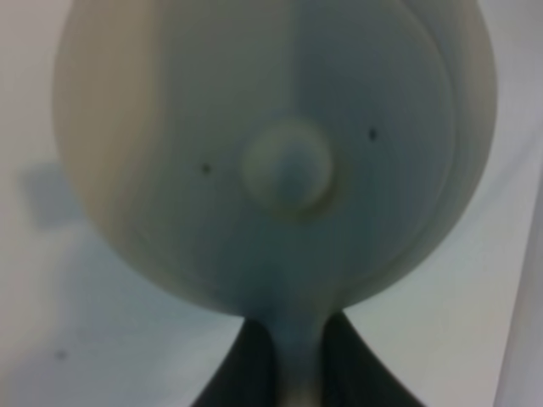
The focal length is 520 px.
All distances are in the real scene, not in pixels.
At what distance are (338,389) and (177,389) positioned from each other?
182 millimetres

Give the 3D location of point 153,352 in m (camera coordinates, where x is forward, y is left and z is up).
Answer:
(0.233, 0.053, -0.066)

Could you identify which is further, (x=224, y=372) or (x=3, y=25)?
(x=3, y=25)

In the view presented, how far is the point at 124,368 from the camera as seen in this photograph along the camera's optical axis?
0.753 feet

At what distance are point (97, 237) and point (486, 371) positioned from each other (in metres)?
0.340

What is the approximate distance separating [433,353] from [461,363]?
40 mm

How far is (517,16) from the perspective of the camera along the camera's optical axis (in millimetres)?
260

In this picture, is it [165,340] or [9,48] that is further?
[165,340]

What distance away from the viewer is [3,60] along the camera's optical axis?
15.5 centimetres

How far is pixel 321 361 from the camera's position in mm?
105

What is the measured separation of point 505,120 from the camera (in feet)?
0.963

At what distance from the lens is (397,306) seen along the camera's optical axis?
31.3cm

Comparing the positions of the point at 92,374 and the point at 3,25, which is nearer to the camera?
the point at 3,25

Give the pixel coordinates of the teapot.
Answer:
[280,153]

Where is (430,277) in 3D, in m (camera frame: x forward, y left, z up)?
(0.320, -0.097, -0.045)

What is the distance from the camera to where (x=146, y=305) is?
0.719 feet

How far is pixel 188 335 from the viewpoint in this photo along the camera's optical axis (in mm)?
239

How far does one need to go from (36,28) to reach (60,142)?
0.036 m
